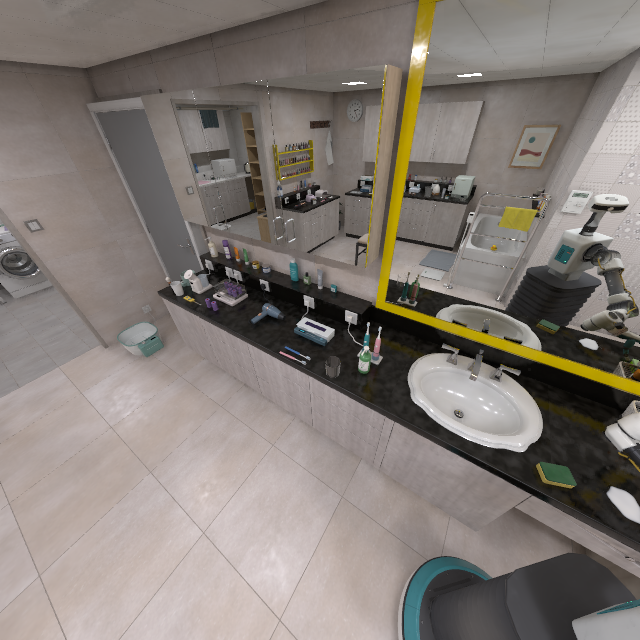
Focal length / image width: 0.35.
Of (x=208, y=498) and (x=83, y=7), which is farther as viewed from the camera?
(x=208, y=498)

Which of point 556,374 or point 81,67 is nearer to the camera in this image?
point 556,374

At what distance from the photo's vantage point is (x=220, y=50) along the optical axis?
129.7 centimetres

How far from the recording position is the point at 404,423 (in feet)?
3.722

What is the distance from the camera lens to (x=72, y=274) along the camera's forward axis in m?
2.313

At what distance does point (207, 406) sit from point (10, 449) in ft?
4.716

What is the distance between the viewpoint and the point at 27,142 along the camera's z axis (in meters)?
1.857

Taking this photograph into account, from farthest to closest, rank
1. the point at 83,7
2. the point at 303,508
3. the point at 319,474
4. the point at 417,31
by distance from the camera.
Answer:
the point at 319,474 → the point at 303,508 → the point at 83,7 → the point at 417,31

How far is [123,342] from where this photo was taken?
2.712 metres

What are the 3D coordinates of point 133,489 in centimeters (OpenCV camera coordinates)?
(-125.5, 114.1, 167.9)

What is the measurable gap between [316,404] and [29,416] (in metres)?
2.532

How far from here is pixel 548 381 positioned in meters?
1.249

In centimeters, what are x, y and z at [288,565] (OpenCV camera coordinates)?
(-17.4, 135.3, 137.5)

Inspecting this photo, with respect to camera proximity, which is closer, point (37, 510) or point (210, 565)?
point (210, 565)

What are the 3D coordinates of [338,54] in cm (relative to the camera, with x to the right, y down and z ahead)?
(7.7, -109.9, 103.2)

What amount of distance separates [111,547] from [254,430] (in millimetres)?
979

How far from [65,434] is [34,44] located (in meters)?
2.546

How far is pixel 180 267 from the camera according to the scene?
2.692m

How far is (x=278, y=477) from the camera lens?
1714 millimetres

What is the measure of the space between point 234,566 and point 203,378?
1444 millimetres

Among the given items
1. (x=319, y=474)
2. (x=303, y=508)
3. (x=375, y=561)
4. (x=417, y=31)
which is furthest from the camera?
(x=319, y=474)

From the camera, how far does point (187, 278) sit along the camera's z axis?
188.7 centimetres

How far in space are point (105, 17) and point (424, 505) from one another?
294.9cm
